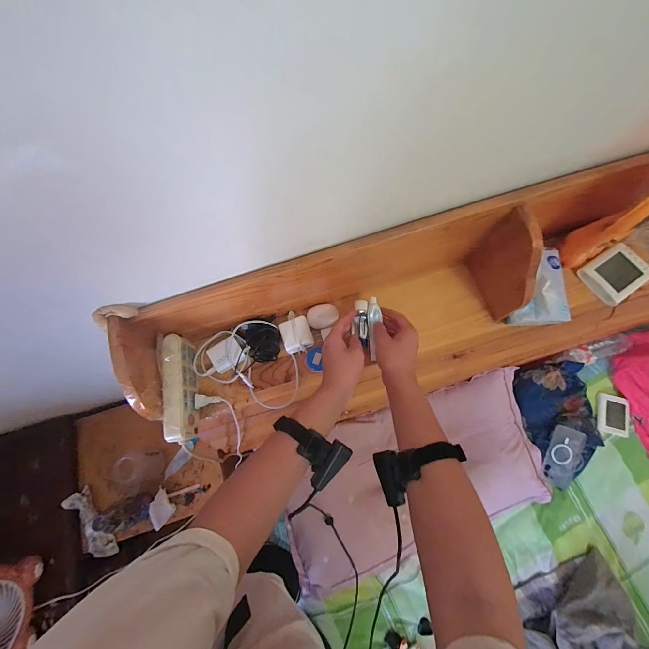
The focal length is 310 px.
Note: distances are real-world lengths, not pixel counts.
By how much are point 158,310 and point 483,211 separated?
50.5 cm

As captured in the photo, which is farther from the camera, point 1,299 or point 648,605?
point 648,605

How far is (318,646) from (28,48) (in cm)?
92.7

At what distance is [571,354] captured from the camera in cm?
93.3

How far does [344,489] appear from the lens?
814 mm

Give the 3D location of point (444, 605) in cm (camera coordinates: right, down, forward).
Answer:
(11.7, 27.3, 29.8)

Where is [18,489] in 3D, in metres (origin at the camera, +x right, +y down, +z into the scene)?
(-0.817, 0.441, 0.818)

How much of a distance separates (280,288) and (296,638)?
1.975 feet

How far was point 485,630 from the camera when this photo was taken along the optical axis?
0.918ft

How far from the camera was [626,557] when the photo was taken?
2.775 feet

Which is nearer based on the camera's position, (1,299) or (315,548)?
(1,299)

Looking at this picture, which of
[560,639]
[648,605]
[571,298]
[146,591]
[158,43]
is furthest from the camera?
[648,605]

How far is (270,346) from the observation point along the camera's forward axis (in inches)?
22.16

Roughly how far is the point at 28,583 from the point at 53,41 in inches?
41.16

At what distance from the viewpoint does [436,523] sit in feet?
1.097

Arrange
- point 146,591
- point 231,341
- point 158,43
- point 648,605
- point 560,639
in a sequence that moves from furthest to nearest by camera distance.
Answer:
1. point 648,605
2. point 560,639
3. point 231,341
4. point 158,43
5. point 146,591

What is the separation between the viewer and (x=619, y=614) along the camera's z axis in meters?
0.752

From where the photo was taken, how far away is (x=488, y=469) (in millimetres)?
822

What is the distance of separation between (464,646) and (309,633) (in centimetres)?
45.9

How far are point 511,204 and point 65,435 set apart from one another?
1.219m

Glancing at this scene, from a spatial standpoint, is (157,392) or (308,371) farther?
(308,371)

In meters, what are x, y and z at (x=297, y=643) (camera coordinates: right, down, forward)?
(-0.046, 0.539, 0.518)

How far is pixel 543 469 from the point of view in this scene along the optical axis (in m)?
0.863
